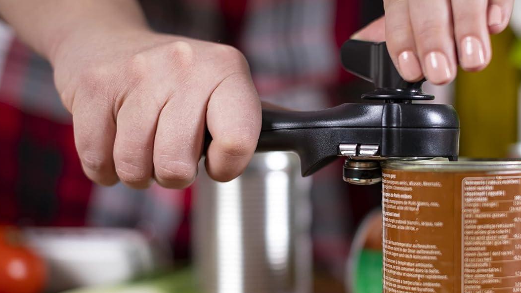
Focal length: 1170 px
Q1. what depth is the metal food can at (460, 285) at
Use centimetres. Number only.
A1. 53.3

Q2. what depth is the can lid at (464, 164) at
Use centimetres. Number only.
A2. 52.8

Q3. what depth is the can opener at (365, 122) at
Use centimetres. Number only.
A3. 55.4

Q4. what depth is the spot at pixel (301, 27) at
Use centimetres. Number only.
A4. 100.2

